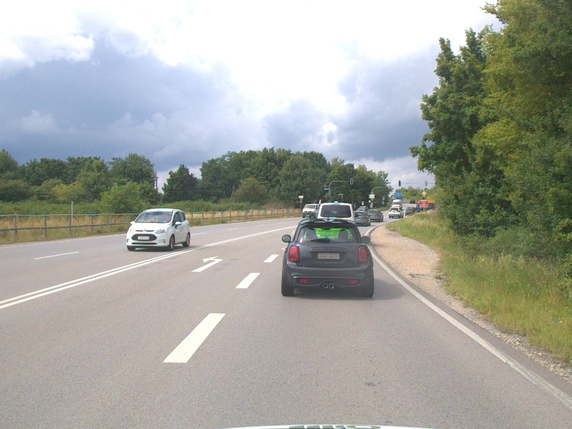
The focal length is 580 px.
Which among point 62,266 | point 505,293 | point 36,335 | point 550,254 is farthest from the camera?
point 62,266

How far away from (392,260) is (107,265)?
30.6 ft

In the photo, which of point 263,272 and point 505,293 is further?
point 263,272

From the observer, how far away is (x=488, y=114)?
22.5 metres

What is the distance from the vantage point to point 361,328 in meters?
7.85

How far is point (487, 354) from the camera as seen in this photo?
6.25 metres

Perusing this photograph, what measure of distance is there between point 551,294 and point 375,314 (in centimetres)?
398

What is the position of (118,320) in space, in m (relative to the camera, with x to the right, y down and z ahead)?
(-2.38, 1.43, 8.30)

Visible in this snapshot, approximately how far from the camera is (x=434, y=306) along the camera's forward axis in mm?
9532

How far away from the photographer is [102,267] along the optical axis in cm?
1589

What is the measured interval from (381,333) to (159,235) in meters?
16.4

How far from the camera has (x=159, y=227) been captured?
22.8m

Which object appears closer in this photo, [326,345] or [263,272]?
[326,345]

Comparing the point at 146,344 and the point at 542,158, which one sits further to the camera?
the point at 542,158

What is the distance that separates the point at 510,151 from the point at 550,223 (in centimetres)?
545

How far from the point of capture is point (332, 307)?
31.9 ft

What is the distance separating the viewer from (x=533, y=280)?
12.7m

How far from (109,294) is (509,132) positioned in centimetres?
1367

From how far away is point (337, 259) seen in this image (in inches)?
397

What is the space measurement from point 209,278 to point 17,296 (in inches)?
167

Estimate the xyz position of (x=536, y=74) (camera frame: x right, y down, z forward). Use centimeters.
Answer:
(703, -374, 1598)

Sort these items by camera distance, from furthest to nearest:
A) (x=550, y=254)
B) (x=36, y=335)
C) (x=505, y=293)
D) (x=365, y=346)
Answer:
(x=550, y=254)
(x=505, y=293)
(x=36, y=335)
(x=365, y=346)

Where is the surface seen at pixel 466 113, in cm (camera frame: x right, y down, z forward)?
(750, -399, 2378)
